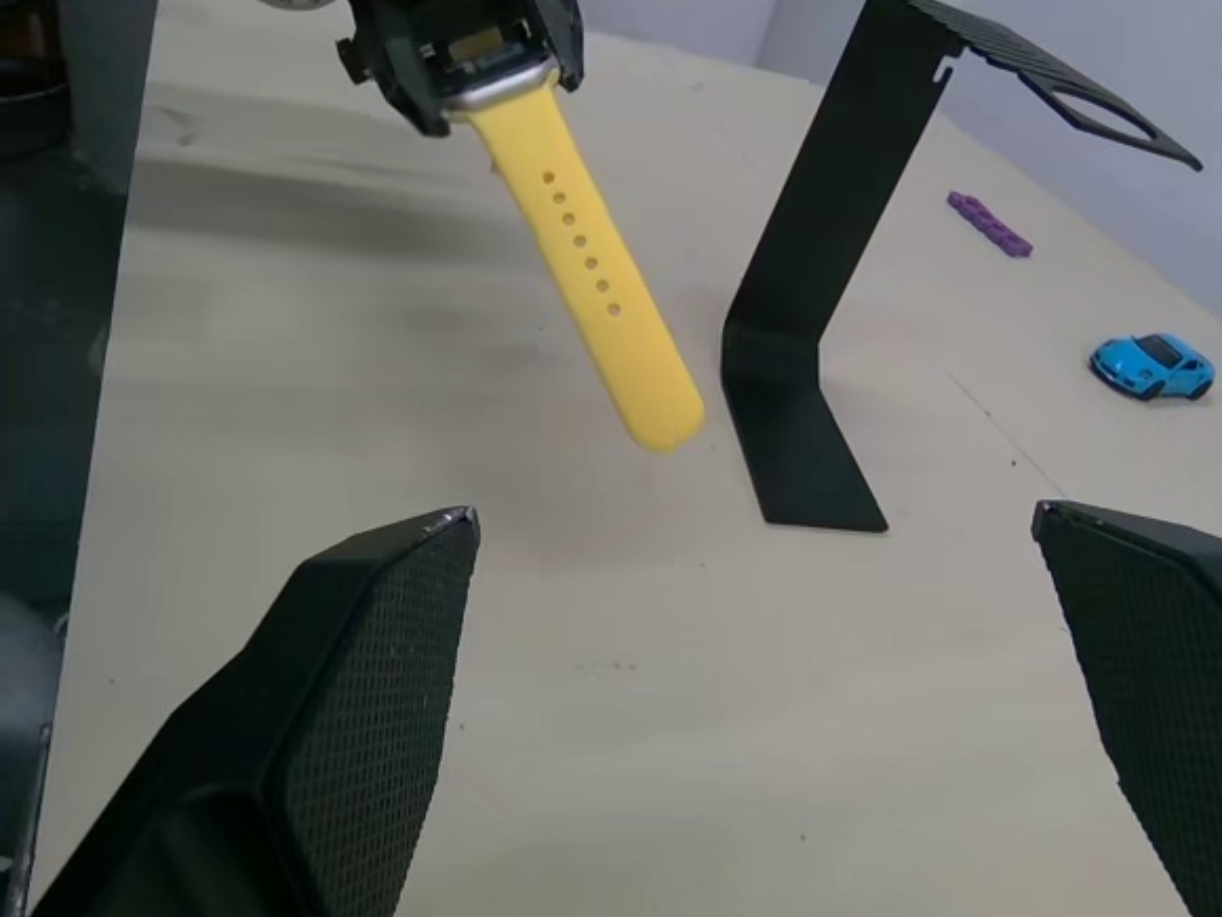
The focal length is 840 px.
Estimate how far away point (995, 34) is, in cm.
27.7
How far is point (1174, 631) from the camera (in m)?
0.075
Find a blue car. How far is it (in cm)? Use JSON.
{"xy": [1153, 365], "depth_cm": 52.1}
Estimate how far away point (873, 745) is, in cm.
25.1
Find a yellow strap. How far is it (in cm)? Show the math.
Location: (527, 133)
Edges: (507, 100), (679, 443)
Size in the image = sqrt((679 - 507)^2 + (443 - 100)^2) = 384 px
Physical size ≈ 10.2 cm
Distance = focal length * physical size / size in the image = 840 * 10.2 / 384 = 22.3 cm
